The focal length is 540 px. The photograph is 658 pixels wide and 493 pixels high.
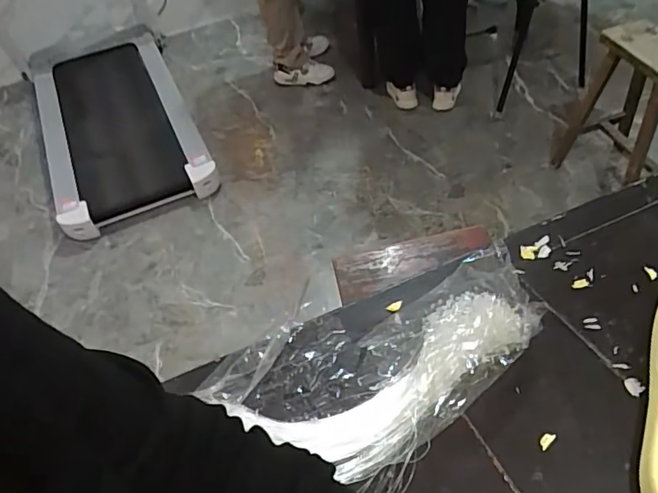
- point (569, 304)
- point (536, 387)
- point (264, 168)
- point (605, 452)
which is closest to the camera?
point (605, 452)

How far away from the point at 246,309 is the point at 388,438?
1377 mm

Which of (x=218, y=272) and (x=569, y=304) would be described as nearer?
(x=569, y=304)

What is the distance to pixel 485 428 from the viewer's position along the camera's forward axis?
0.469 m

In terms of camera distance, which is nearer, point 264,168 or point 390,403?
point 390,403

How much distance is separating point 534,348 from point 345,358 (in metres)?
0.188

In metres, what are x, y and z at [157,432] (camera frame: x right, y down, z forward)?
(-0.088, 0.097, 0.277)

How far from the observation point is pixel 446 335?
48.7 centimetres

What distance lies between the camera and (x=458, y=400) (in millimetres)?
476

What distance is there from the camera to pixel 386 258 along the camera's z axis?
45.39 inches

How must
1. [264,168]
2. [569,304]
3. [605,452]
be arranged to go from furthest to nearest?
[264,168], [569,304], [605,452]

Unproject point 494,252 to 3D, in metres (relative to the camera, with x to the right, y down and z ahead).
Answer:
(0.169, 0.007, 0.536)

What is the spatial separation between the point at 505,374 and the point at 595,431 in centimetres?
9.2

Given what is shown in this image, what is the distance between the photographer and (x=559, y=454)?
44.3 cm

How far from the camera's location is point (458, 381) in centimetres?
48.1

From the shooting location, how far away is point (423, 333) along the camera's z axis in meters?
0.496

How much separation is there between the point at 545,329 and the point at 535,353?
0.030m

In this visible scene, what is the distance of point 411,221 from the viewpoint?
6.833ft

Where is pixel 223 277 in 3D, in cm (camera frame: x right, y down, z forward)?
(-38.7, 12.3, 202.9)

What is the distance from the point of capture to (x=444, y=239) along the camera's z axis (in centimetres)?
114.8

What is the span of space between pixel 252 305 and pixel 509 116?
1.662 meters

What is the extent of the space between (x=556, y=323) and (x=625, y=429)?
0.120 meters

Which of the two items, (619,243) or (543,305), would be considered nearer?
(543,305)
